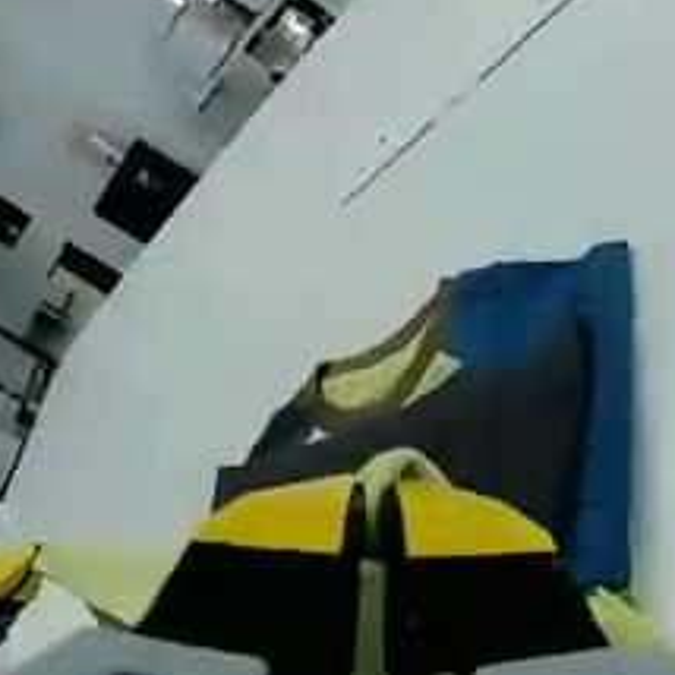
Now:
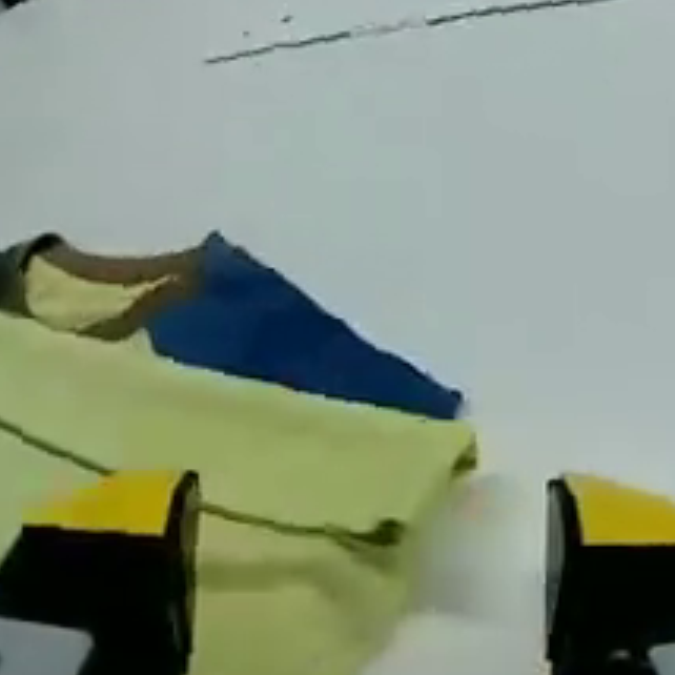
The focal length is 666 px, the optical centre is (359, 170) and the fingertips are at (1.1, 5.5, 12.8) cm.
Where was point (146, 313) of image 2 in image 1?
[433, 347]
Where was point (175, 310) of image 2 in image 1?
[453, 329]
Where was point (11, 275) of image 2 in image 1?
[314, 404]
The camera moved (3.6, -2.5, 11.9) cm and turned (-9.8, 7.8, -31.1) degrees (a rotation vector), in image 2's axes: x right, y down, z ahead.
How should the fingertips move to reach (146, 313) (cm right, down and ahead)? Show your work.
In image 1: (433, 347)
Lens distortion: too large to triangulate
Depth: about 24.4 cm
Right of the camera: about -8.2 cm
Down from the camera: about 5.5 cm
From the fingertips = (right, down, depth) - fingertips = (-8.2, 5.5, 24.4) - (1.1, 5.5, 12.8) = (-9.3, 0.0, 11.6) cm
Is that point where the fingertips would close? no
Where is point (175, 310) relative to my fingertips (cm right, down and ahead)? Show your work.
In image 1: (453, 329)
Lens distortion: small
Without the rotation = (453, 329) rotated by (9.8, -7.8, 31.1) degrees = (302, 218)
Shift in x = 302 - 175 = 127 px
Pixels from centre = 302 - 359 = -57 px
Depth = (focal length * move right - pixels from centre * move ahead) / shift = (666 * 3.6 - (-57) * 11.9) / 127 = (2397.6 - (-678.3)) / 127 = 3075.9 / 127 = 24.2 cm
Right of the camera: about -7.0 cm
Down from the camera: about 5.3 cm
From the fingertips = (right, down, depth) - fingertips = (-7.0, 5.3, 24.2) - (1.1, 5.5, 12.8) = (-8.1, -0.2, 11.4) cm
Is that point where the fingertips would close? no
